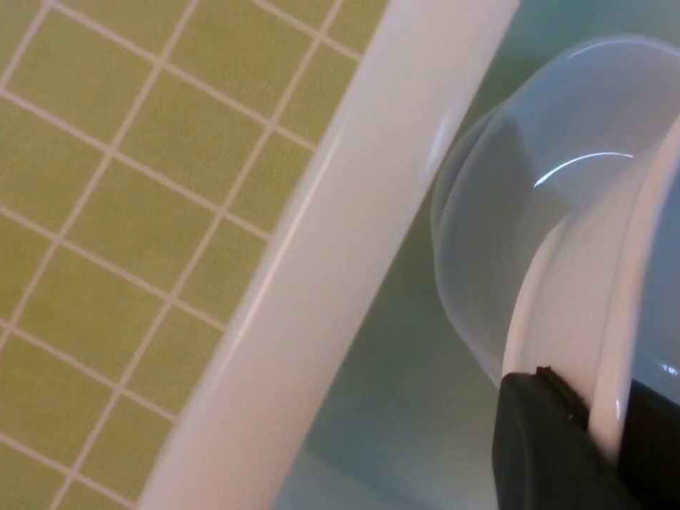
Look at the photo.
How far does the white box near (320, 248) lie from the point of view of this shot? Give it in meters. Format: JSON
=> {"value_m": 0.107}
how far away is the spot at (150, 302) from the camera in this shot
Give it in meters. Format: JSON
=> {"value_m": 0.244}
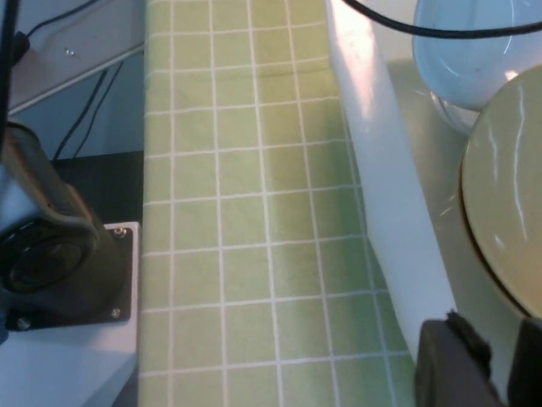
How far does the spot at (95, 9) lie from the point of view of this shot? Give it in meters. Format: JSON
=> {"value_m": 0.815}
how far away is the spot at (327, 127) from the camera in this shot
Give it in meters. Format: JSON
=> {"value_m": 0.502}
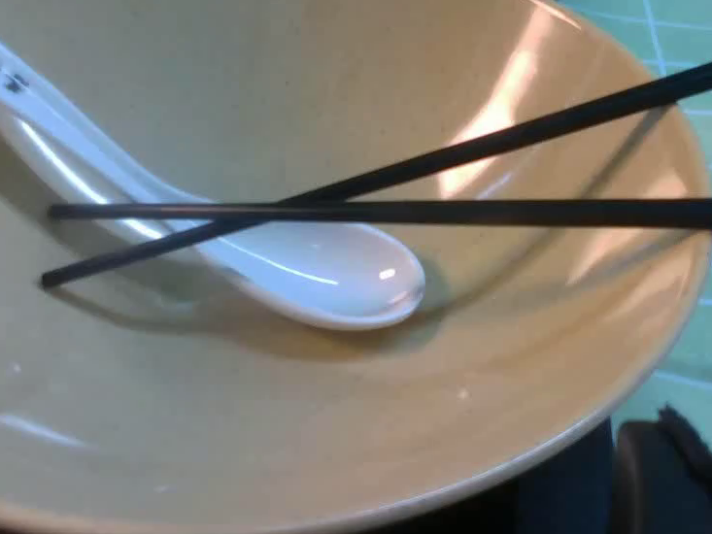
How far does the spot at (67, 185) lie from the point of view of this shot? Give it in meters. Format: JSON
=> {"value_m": 0.260}
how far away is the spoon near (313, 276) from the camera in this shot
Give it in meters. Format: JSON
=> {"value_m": 0.265}
